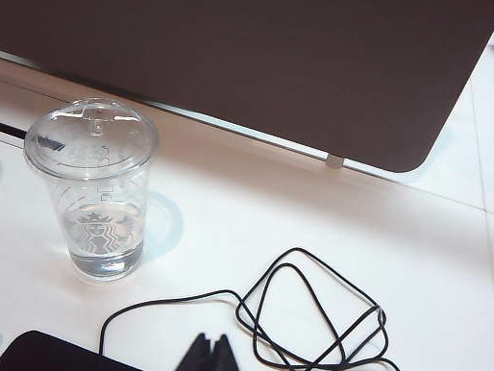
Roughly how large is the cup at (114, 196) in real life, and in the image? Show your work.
Physical size ≈ 15.2 cm
Endpoints: (72, 103), (140, 254)
Apparent size = √((140 - 72)² + (254 - 103)²) = 166 px
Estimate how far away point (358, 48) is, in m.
0.461
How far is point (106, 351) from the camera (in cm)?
36.2
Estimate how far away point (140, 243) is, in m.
0.416
